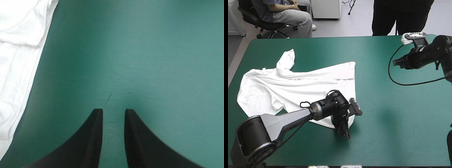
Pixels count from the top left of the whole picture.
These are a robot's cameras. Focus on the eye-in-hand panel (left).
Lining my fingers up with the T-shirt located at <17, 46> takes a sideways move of 19.7 cm to the left.
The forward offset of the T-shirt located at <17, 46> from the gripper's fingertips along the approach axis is 25.6 cm.
